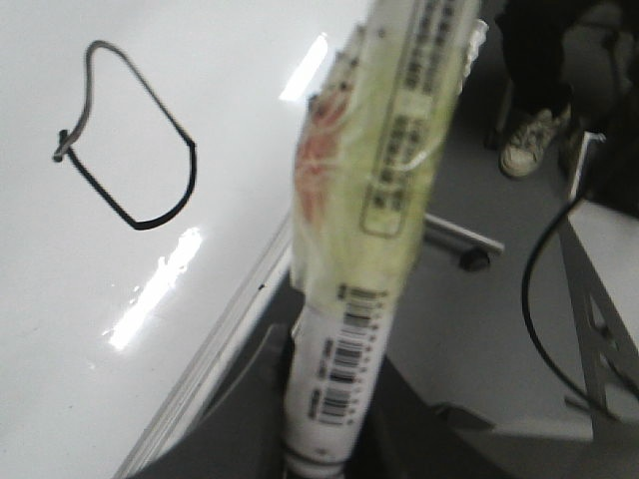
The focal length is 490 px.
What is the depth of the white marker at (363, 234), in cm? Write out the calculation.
Real span ≈ 2.0 cm
Endpoints: (295, 215), (417, 249)
Apparent span = √((417 − 295)² + (249 − 215)²) = 127 px
Distance = focal length × real span / apparent span = 490 × 2.0 / 127 = 7.7 cm
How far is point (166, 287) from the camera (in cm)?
25.0
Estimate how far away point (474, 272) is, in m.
1.299
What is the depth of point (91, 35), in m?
0.255
